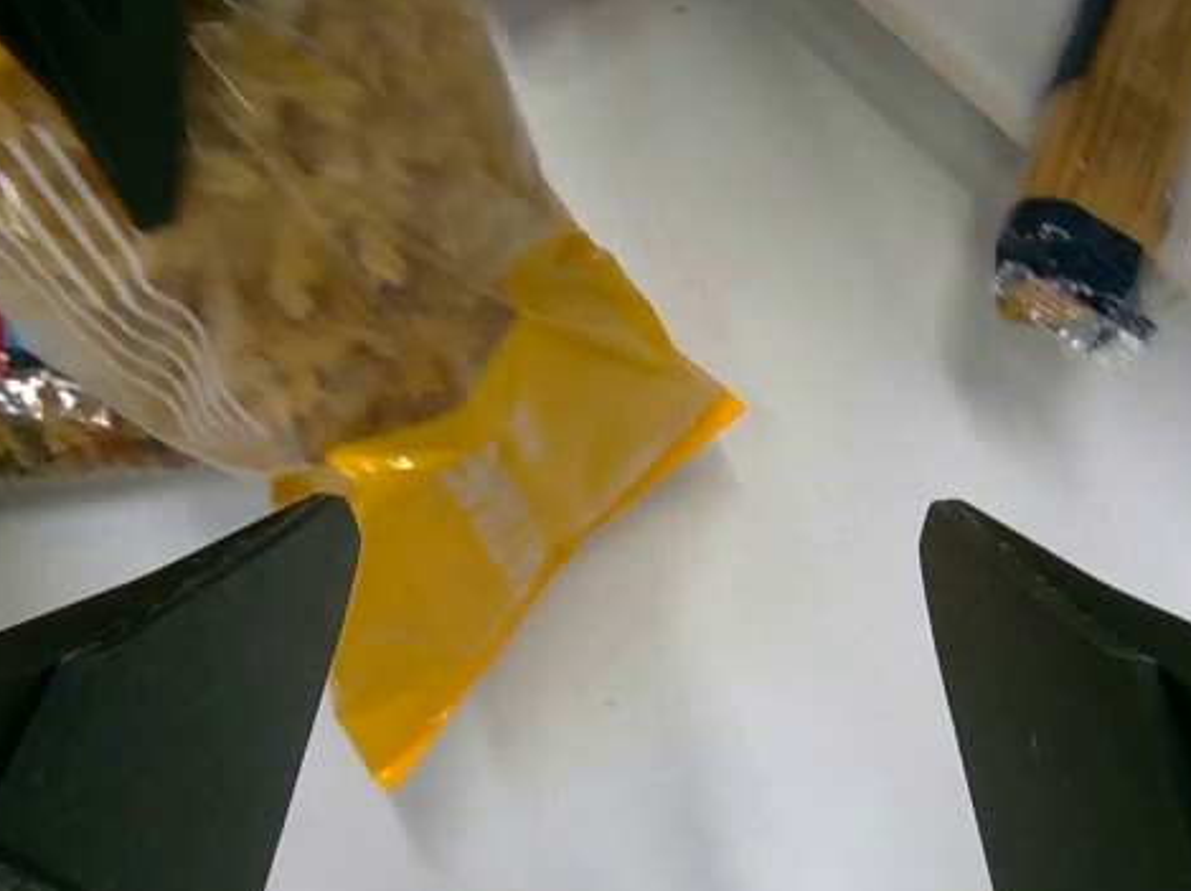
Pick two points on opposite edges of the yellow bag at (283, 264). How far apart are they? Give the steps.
Physical size ≈ 12.4 cm
Edge pixels: (104, 400), (509, 94)
Size in the image = √((509 - 104)² + (400 - 94)²) = 508 px
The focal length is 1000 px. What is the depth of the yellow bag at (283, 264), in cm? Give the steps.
Distance from the camera = focal length · physical size / size in the image = 1000 · 12.4 / 508 = 24.4 cm
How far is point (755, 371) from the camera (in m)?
0.46
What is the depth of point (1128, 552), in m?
0.47
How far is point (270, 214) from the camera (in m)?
0.21
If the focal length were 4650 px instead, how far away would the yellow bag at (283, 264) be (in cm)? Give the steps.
Distance from the camera = focal length · physical size / size in the image = 4650 · 12.4 / 508 = 113.5 cm
